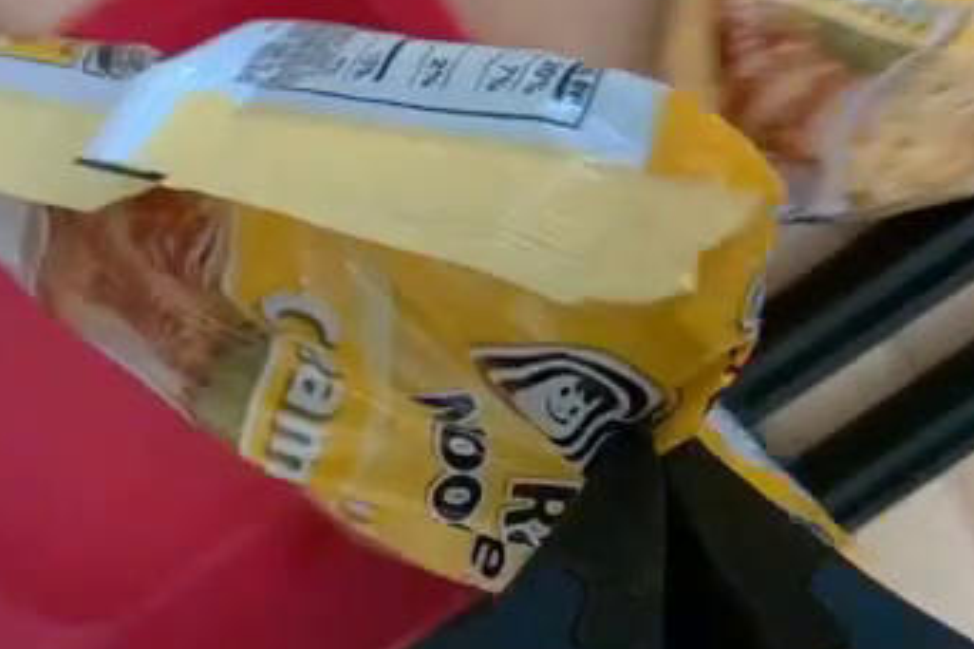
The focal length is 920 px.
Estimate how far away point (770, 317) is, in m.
0.250
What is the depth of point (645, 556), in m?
0.074
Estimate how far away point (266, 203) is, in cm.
9.4
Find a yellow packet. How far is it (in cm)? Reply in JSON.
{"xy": [346, 152], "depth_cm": 9.2}
